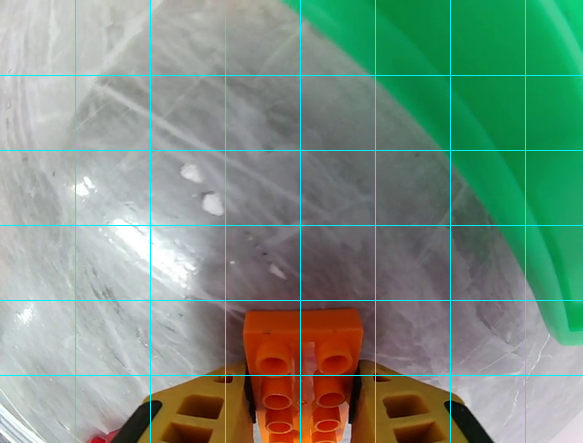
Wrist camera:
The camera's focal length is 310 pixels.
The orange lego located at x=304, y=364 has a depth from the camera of 3.1 in.
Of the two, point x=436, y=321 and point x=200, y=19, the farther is point x=436, y=321.
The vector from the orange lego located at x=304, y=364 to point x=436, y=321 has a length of 1.8 in.
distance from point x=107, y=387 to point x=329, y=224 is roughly 4.6 in
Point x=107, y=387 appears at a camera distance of 3.8 in.
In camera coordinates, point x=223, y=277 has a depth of 3.1 in.
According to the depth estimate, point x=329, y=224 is 3.0 in from the camera.
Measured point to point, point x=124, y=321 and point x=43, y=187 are 2.0 in apart.
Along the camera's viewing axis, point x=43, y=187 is 2.6 in out.
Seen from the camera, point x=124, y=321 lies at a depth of 3.3 in.
